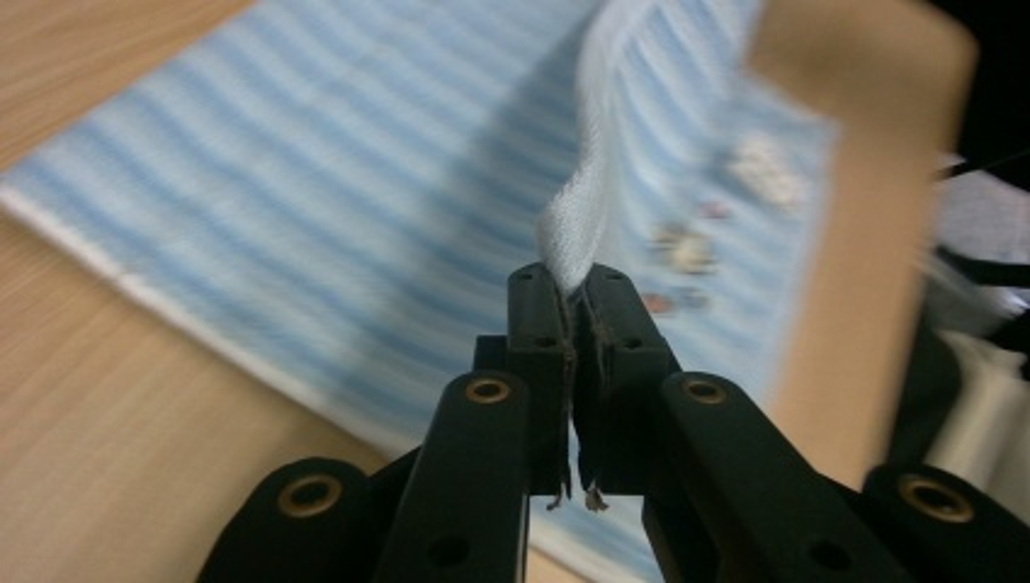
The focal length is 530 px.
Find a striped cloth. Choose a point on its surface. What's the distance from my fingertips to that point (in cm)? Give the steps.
Where the fingertips would meet: at (560, 326), depth ≈ 11.4 cm
Striped cloth: at (302, 190), depth ≈ 19.8 cm
Forward = object depth - fingertip depth = 19.8 - 11.4 = 8.4 cm
Right of the fingertips ≈ -9.0 cm
Down from the fingertips ≈ -4.6 cm
Total distance = sqrt(forward^2 + right^2 + down^2) = sqrt(8.4^2 + (-9.0)^2 + (-4.6)^2) = 13.1 cm
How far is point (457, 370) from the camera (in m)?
0.184
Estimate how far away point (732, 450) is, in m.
0.061
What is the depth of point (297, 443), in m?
0.163
